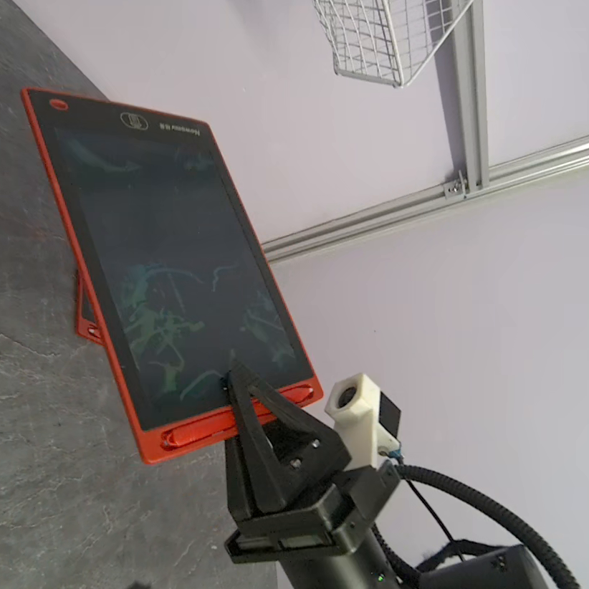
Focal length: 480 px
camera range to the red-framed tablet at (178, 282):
290 mm
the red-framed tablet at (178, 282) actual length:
211 mm
